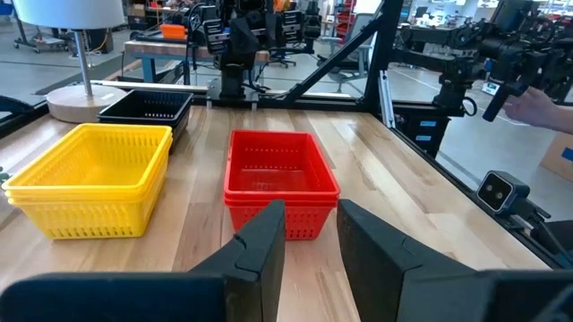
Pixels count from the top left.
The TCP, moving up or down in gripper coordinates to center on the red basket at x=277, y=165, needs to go 98 millimeters down.
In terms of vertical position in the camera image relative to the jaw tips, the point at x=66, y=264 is further down.
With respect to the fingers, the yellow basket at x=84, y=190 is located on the left.
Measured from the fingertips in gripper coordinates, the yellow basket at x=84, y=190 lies 193 millimeters to the left, 55 millimeters down and 136 millimeters forward.
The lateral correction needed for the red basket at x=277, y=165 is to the left.
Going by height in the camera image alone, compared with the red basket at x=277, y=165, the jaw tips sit lower.
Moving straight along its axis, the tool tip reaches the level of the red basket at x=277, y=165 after 317 millimeters.
